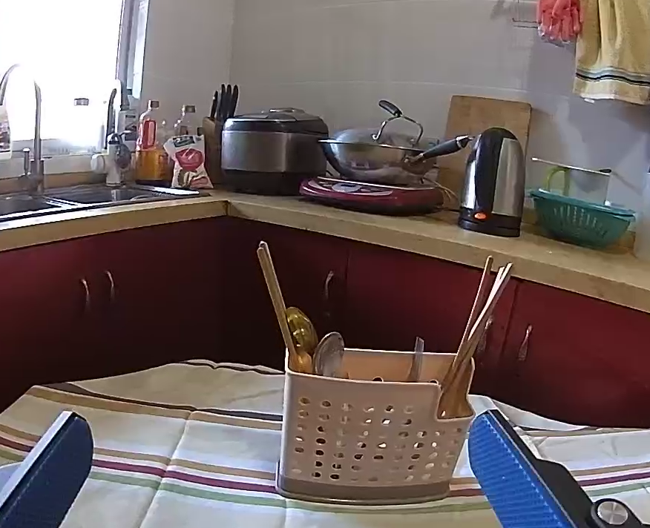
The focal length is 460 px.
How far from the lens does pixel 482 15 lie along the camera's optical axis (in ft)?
4.021

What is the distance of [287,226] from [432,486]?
0.715 metres

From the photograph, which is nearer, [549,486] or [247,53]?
[549,486]

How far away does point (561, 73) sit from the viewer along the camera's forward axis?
3.726 ft

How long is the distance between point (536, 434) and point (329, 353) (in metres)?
0.353

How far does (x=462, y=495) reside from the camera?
43.5 cm

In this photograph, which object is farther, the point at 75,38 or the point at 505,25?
the point at 75,38

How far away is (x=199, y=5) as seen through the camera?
1585 mm

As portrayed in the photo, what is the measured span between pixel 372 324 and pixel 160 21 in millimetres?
1353

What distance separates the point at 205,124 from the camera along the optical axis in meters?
1.423

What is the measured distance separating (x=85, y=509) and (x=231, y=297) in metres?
0.855

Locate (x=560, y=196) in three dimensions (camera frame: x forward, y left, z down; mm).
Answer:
(961, -553, -161)

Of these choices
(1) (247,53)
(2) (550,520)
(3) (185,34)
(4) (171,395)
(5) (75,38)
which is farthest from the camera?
(1) (247,53)

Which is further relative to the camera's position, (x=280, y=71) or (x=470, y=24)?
(x=280, y=71)

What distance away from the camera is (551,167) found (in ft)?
3.408

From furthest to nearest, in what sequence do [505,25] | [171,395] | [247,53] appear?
1. [247,53]
2. [505,25]
3. [171,395]

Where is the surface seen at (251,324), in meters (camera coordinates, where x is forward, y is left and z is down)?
(1.166, 0.190, 0.156)

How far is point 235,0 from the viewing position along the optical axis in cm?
172.8

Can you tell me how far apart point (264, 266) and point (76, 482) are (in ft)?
1.091

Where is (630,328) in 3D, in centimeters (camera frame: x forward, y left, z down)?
(67.8, -54.9, 10.4)

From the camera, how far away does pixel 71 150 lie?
1.373 metres

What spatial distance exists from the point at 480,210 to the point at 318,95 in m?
0.901

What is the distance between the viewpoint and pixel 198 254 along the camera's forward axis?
108.4 centimetres
